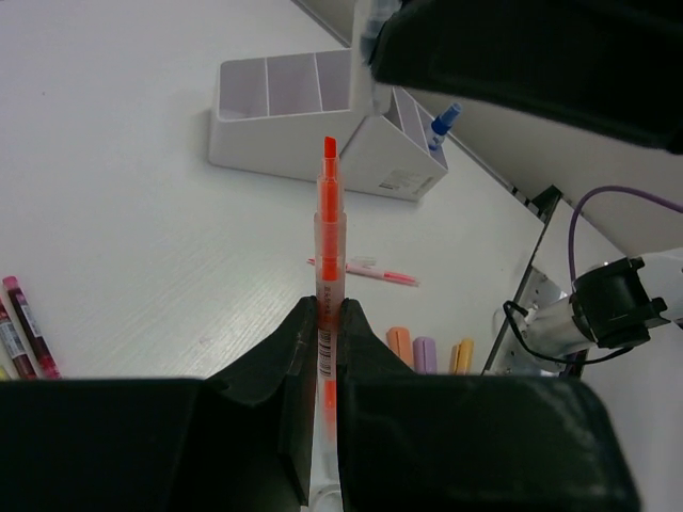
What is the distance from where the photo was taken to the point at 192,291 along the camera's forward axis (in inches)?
15.63

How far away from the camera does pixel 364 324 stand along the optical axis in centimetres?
11.6

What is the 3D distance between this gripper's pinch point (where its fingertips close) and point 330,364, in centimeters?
2.2

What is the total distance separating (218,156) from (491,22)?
41.9 centimetres

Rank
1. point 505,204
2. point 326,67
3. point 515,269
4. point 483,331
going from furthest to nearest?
point 505,204 → point 515,269 → point 483,331 → point 326,67

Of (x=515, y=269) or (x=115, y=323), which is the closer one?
(x=115, y=323)

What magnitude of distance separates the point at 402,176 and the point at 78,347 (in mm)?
387

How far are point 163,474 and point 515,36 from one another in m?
0.10

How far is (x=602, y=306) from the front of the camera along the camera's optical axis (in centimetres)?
43.1

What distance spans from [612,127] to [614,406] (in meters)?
0.59

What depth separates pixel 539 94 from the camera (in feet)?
0.31

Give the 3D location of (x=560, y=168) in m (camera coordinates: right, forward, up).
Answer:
(0.375, 0.717, 0.162)

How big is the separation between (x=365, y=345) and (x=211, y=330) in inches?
12.57

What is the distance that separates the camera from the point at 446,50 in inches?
3.27

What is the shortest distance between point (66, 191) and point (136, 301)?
129mm

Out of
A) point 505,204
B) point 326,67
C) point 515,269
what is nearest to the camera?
point 326,67

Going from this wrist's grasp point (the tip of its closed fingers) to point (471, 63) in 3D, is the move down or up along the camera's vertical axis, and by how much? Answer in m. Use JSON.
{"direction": "up", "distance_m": 0.058}

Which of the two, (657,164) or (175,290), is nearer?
(175,290)

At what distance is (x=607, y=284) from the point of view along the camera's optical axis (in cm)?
42.8

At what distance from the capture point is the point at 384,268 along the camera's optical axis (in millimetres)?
507

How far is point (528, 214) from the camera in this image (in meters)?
0.68

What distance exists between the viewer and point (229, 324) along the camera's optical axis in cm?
39.7

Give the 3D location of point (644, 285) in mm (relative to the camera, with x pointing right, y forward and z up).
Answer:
(296, 407, -24)

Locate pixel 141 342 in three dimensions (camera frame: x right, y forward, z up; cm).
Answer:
(-17.5, 35.8, -7.1)

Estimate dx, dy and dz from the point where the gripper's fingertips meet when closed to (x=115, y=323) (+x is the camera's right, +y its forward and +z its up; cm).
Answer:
(-19.1, 20.7, -3.8)

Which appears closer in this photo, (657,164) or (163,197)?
(163,197)

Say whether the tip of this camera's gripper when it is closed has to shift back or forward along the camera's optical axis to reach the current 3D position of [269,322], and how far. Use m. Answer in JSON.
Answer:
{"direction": "forward", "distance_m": 0.263}
